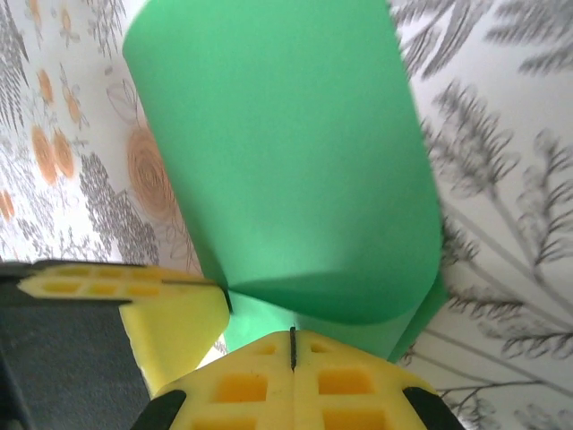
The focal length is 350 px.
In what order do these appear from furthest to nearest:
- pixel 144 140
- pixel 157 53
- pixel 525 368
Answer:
1. pixel 144 140
2. pixel 157 53
3. pixel 525 368

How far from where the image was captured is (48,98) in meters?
0.205

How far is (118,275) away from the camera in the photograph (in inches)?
5.05

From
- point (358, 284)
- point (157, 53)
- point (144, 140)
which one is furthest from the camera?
point (144, 140)

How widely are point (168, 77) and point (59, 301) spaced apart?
7.9 centimetres

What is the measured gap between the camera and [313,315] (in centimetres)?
10.4

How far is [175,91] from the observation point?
12.0 cm

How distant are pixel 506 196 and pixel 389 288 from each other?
34mm

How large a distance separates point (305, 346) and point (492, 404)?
0.042 metres

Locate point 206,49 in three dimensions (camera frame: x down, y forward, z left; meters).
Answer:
(-0.050, 0.105, 0.025)

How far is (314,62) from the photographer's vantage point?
8.2 cm

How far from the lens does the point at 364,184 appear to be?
0.270ft

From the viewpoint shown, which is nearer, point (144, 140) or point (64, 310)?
point (64, 310)

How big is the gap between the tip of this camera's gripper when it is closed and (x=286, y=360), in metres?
0.021

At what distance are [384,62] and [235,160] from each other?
5.5 centimetres

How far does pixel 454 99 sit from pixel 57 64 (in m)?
0.203

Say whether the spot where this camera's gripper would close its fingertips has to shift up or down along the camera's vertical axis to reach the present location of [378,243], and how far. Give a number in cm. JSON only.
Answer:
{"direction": "up", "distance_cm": 2.9}

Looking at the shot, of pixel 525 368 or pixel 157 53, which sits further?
pixel 157 53

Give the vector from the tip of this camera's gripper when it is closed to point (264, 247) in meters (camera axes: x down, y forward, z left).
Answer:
(-0.025, 0.018, 0.009)

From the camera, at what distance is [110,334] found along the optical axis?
0.097 m

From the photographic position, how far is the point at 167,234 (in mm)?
152

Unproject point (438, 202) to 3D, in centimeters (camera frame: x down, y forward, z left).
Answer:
(-0.2, 7.2, -3.1)

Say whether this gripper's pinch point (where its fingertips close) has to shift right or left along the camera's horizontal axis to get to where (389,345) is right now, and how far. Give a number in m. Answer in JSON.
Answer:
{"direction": "right", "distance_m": 0.025}

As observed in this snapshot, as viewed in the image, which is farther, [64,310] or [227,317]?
[227,317]

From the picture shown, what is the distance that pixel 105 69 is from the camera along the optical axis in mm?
151

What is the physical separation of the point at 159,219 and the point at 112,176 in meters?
0.044

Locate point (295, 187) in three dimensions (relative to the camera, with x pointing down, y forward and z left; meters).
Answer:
(-0.007, 0.097, -0.002)
